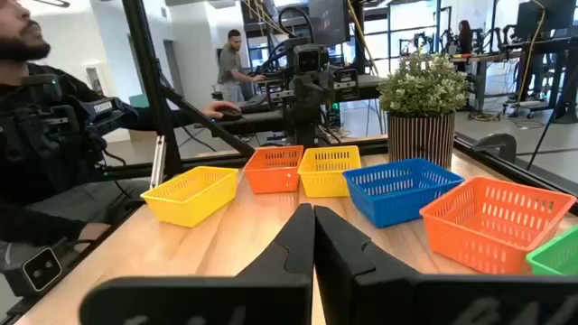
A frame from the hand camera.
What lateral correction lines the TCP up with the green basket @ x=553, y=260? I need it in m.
Looks like 0.245 metres to the right.
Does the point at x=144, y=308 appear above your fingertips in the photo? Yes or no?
No.
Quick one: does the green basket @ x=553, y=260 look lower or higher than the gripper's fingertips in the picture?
The green basket @ x=553, y=260 is lower in the picture.
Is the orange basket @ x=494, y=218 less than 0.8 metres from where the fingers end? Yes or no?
Yes.
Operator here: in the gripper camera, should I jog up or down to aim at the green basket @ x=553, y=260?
Needs to go down.
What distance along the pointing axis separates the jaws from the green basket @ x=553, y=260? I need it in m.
Around 0.135 metres to go.
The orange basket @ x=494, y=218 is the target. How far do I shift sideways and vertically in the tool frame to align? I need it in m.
It's 0.275 metres to the right and 0.154 metres down.
